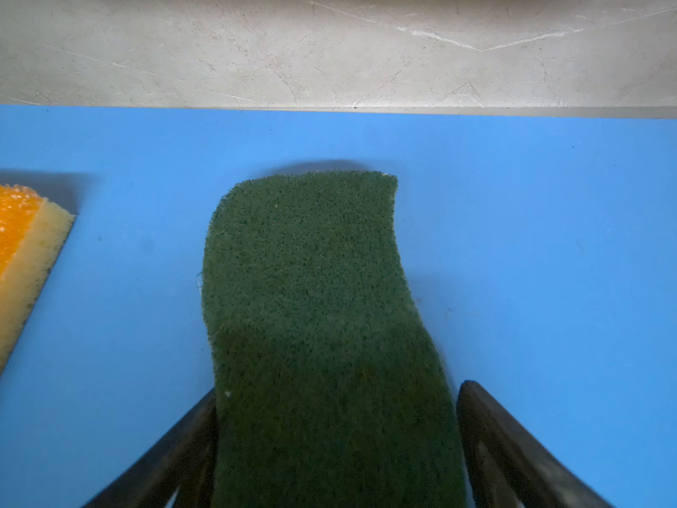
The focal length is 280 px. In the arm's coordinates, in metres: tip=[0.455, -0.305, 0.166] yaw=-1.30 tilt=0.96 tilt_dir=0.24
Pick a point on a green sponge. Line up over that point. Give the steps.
Green sponge: pixel (284, 225)
Going straight down, the gripper lands at: (341, 405)
Gap right in the image ~ -0.022 m
Gap up in the image ~ 0.056 m
Image right, in the arm's axes = (cos(yaw), sin(yaw)) = (cos(-1.30), sin(-1.30)) = (0.267, -0.964)
Image up, in the arm's axes = (-sin(yaw), cos(yaw)) = (0.964, 0.267)
Move = gap right * image right + gap up * image up = -0.022 * (0.267, -0.964) + 0.056 * (0.964, 0.267) = (0.048, 0.036) m
Goal = tip + move = (0.455, -0.305) + (0.048, 0.036) = (0.503, -0.269) m
Distance to move = sqrt(0.048**2 + 0.036**2) = 0.060 m
Already lined up (within 0.02 m)? 0.060 >= 0.02, so no
